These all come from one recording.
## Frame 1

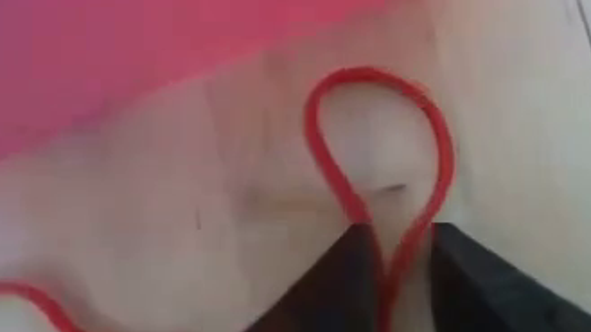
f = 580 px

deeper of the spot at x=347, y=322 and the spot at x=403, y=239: spot at x=403, y=239
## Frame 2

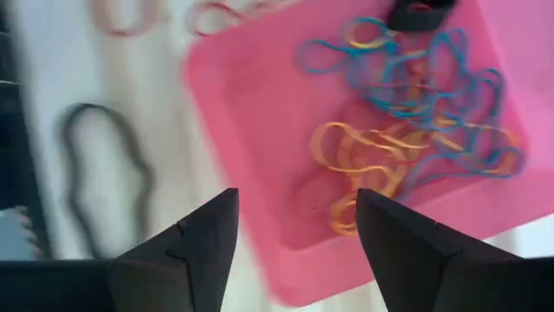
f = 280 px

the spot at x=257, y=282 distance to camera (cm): 25
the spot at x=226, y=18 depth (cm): 24
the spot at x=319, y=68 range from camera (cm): 24
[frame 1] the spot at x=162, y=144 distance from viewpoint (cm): 10
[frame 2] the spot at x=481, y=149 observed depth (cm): 24
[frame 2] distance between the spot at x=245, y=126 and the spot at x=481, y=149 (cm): 20
